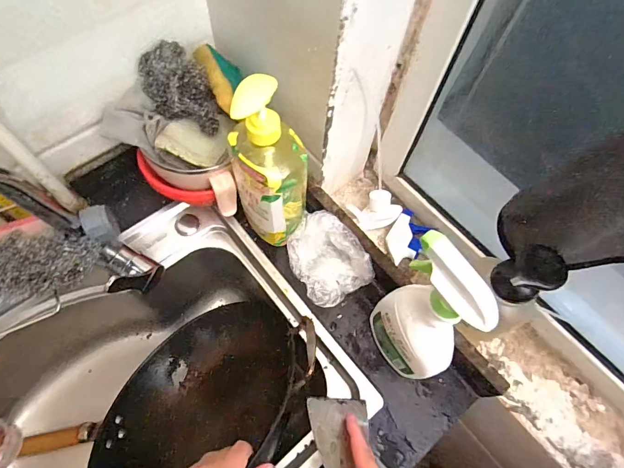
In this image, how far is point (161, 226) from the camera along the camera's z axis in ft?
1.86

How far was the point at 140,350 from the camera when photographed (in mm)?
674

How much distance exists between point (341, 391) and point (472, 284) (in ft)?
0.89

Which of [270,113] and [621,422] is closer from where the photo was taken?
[270,113]

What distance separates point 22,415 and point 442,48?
80.0cm

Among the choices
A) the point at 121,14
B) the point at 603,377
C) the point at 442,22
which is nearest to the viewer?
the point at 442,22

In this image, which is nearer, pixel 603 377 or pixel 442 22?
pixel 442 22

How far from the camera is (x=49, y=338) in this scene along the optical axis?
621 millimetres

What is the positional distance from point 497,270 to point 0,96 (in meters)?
0.59

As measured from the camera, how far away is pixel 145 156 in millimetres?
495

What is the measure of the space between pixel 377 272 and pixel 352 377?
0.14 metres

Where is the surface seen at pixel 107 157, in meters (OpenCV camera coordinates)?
(-0.318, -0.119, 0.558)

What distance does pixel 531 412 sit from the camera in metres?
0.49

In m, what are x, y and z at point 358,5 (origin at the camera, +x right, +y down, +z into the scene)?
(0.039, -0.195, 0.318)

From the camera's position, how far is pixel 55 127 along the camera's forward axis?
48.3cm

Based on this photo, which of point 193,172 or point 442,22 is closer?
point 442,22

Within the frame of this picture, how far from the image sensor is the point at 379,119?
51.4 centimetres

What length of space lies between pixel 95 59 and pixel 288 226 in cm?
32.6

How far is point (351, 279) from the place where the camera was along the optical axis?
540 millimetres

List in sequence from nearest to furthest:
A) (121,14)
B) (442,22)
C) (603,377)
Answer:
(442,22)
(121,14)
(603,377)

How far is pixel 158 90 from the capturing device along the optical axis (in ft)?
1.59

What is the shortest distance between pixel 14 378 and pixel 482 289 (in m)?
0.71

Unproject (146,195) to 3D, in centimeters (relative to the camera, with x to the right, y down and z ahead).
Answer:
(-27.1, -6.2, 59.1)
